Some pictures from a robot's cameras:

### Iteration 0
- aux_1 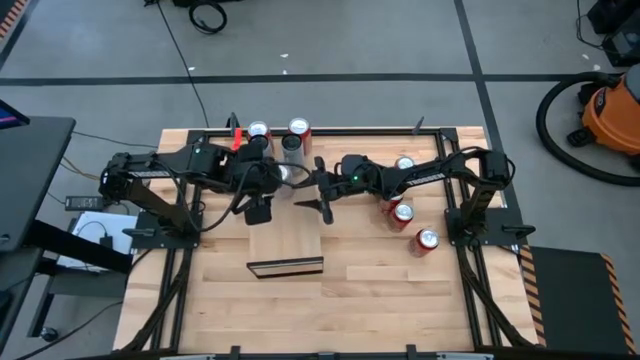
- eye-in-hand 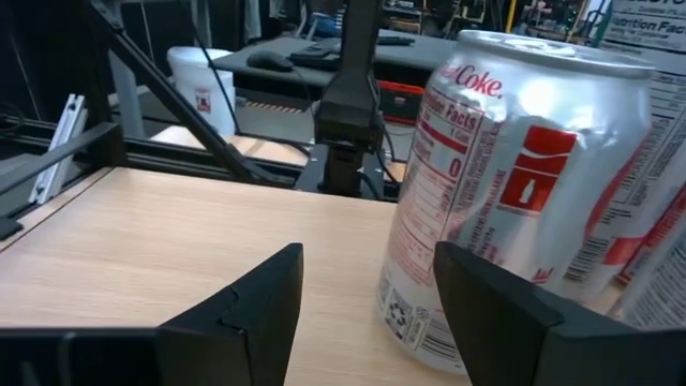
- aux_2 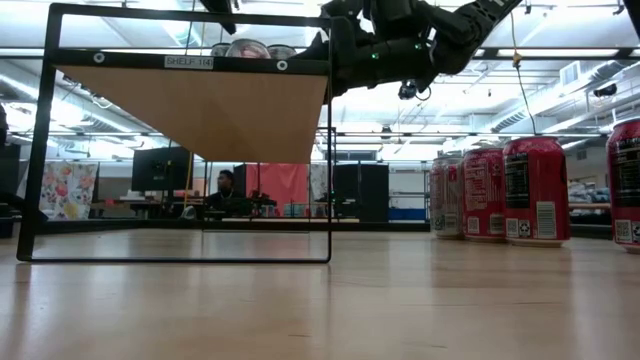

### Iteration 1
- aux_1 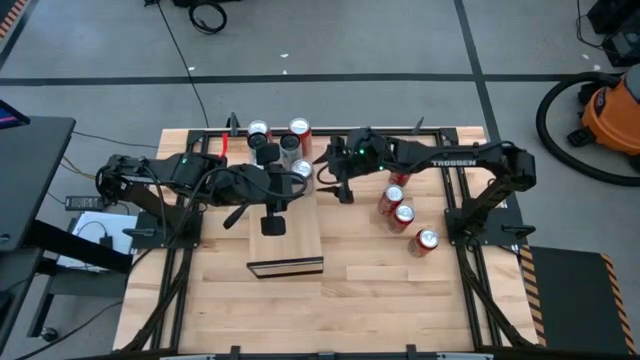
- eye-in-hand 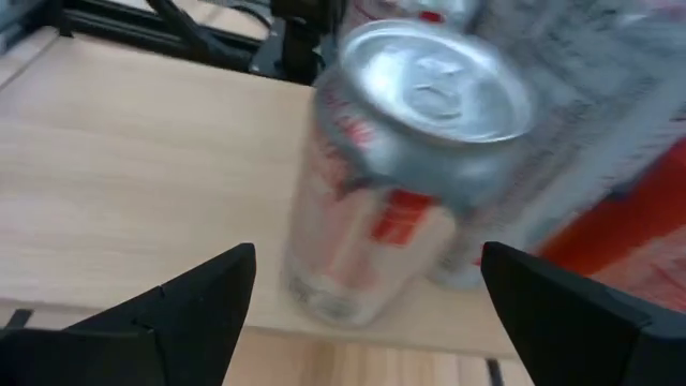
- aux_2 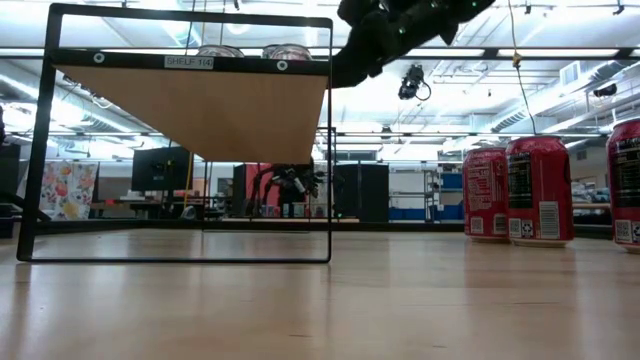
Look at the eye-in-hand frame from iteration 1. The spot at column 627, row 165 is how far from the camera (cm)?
12.8 centimetres
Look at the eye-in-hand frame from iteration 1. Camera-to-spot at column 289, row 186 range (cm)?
22.2 centimetres
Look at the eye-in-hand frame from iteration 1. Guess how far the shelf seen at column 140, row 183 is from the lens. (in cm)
19.7 centimetres
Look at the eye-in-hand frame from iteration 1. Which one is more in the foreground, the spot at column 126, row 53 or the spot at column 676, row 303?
the spot at column 676, row 303
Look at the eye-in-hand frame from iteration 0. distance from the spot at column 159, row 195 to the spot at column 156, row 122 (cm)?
235.6 centimetres
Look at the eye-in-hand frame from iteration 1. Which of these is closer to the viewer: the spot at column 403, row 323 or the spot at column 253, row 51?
the spot at column 403, row 323
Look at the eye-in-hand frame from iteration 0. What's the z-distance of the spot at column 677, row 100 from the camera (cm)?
12.4 centimetres
